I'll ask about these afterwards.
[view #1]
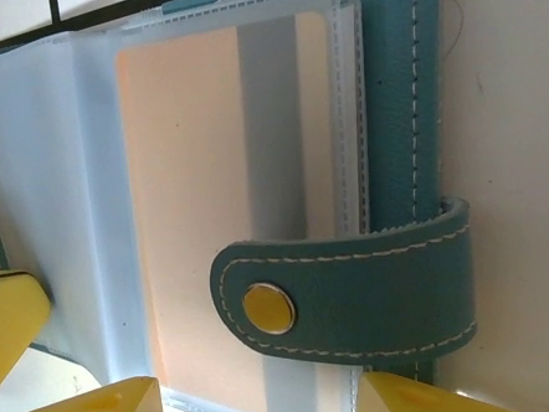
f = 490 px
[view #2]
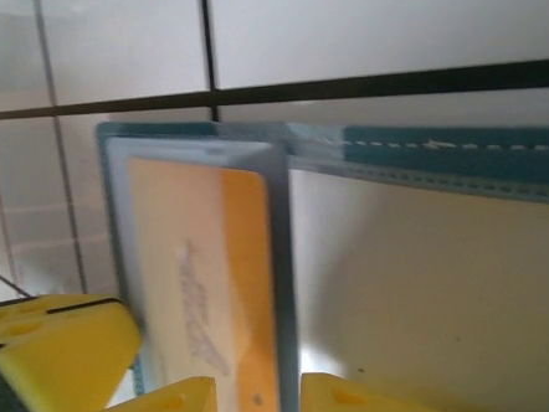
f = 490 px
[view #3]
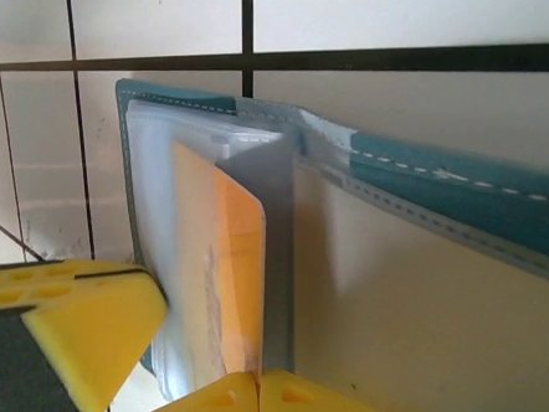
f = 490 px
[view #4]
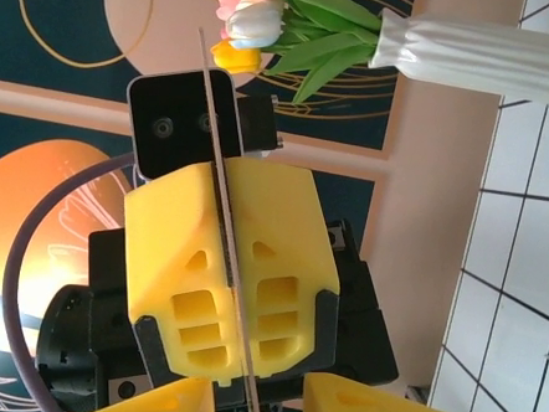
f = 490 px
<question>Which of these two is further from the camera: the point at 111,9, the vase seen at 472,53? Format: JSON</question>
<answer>{"answer": "point at 111,9"}</answer>
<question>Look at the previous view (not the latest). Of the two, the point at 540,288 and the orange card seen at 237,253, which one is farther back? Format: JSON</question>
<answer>{"answer": "orange card seen at 237,253"}</answer>
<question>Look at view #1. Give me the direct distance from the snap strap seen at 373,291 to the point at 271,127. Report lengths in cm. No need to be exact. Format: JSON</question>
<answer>{"answer_cm": 4}</answer>
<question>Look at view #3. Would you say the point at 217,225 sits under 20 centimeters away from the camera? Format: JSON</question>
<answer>{"answer": true}</answer>
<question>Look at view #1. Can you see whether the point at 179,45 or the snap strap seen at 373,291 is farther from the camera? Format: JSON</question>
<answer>{"answer": "point at 179,45"}</answer>
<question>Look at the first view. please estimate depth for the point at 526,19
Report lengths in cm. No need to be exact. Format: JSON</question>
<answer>{"answer_cm": 8}</answer>
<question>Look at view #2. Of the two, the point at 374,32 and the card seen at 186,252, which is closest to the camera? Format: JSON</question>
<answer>{"answer": "point at 374,32"}</answer>
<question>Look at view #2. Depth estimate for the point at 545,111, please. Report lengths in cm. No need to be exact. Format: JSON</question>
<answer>{"answer_cm": 7}</answer>
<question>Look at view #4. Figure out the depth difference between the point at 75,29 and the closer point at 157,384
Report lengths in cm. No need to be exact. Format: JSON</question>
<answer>{"answer_cm": 54}</answer>
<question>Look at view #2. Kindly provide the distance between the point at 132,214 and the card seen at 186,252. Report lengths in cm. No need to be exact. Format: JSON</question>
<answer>{"answer_cm": 3}</answer>
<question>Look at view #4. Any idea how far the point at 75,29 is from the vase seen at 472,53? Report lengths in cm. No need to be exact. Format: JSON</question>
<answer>{"answer_cm": 51}</answer>
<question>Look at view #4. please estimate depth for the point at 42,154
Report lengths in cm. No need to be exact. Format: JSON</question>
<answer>{"answer_cm": 68}</answer>
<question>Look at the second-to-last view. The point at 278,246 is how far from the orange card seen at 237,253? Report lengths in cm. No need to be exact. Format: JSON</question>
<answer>{"answer_cm": 1}</answer>
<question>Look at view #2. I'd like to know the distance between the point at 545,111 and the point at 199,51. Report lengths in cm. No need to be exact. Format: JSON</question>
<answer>{"answer_cm": 8}</answer>
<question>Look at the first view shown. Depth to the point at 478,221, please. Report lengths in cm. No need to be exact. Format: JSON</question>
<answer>{"answer_cm": 9}</answer>
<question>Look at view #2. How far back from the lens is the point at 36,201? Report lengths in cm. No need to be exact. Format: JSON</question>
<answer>{"answer_cm": 23}</answer>
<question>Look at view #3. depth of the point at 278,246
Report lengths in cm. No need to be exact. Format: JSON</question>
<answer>{"answer_cm": 11}</answer>
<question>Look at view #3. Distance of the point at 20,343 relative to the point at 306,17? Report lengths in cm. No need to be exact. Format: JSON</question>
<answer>{"answer_cm": 10}</answer>
